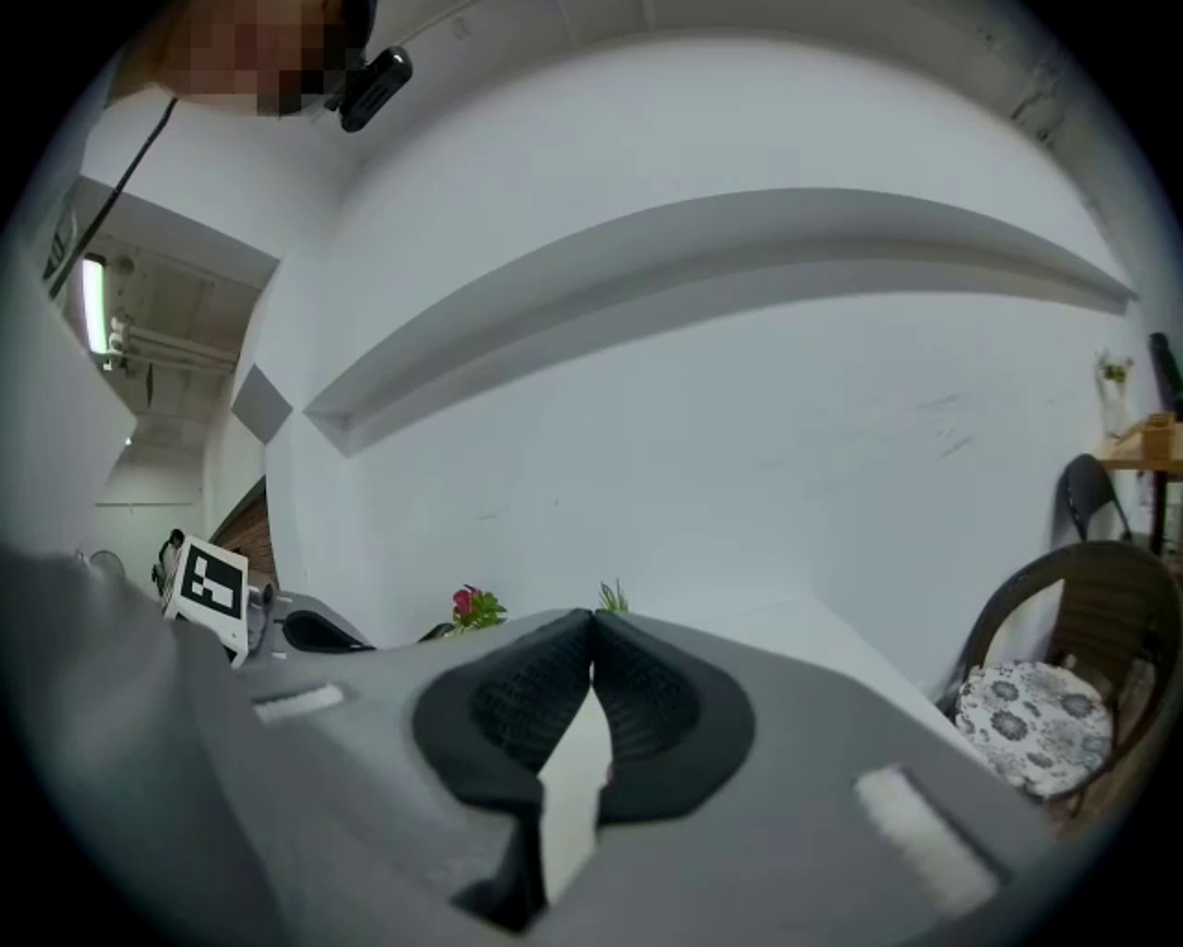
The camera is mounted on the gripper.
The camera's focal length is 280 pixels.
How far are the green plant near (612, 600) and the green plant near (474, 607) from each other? 10.6 inches
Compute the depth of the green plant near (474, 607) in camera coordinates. 19.1 inches
